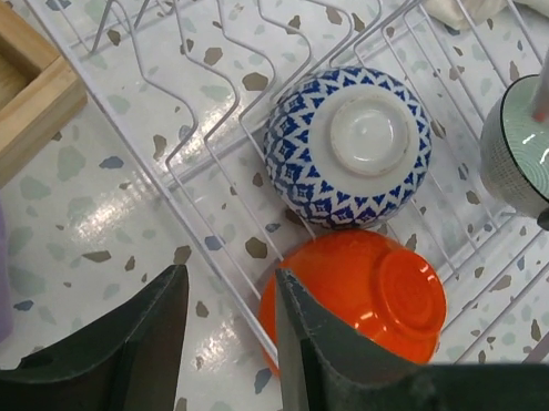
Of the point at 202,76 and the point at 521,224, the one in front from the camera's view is the point at 202,76.
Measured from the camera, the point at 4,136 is 22.9 cm away.
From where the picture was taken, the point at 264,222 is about 33.1 cm away.
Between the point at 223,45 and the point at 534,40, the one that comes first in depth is the point at 223,45.
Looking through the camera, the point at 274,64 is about 34.6 cm away.
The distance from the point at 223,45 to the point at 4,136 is 17.3 cm.
